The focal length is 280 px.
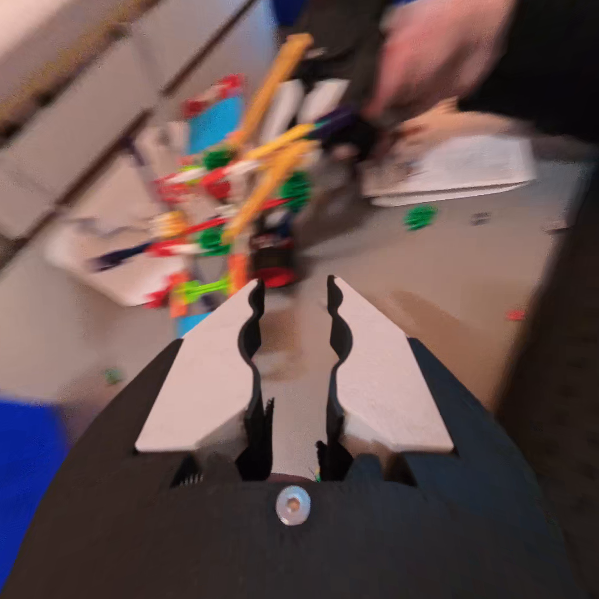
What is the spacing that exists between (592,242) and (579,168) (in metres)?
0.099

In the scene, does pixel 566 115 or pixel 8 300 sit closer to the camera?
pixel 566 115

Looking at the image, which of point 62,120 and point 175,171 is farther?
point 62,120

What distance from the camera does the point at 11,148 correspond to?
40.7 centimetres

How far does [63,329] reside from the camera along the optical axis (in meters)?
0.283

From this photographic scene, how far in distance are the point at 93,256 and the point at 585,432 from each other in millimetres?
452

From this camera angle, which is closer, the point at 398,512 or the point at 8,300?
the point at 398,512

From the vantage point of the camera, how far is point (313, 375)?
238mm

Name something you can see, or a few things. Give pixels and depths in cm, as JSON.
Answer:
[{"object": "model", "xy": [243, 199], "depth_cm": 18.4}, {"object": "white sheet", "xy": [451, 169], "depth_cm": 28.9}]

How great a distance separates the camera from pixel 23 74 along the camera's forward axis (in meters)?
0.165

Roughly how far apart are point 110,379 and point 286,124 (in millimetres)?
266

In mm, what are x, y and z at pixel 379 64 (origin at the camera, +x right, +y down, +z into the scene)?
(48, -141, 176)

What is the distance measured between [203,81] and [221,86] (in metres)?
0.199

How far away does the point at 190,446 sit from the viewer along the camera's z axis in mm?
61

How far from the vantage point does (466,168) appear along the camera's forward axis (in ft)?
0.944

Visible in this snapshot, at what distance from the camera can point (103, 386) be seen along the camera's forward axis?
255 millimetres

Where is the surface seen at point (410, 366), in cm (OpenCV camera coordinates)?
(3.2, 2.0, 8.2)

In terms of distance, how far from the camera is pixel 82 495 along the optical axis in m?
0.052
